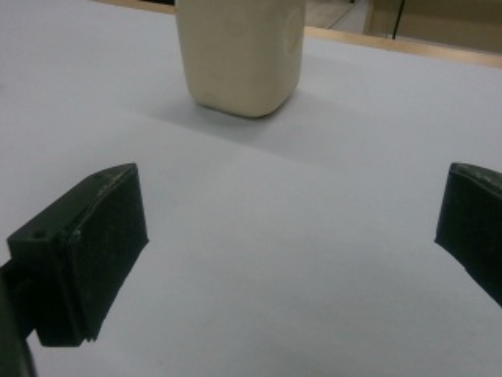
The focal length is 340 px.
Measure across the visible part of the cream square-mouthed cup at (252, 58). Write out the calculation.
True span: about 9.6 cm
Endpoints: (182, 58), (301, 58)
Span in pixels = 301 - 182 = 119 px
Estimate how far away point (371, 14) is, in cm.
144.2
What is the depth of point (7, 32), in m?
0.43
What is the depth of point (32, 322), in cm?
6.2
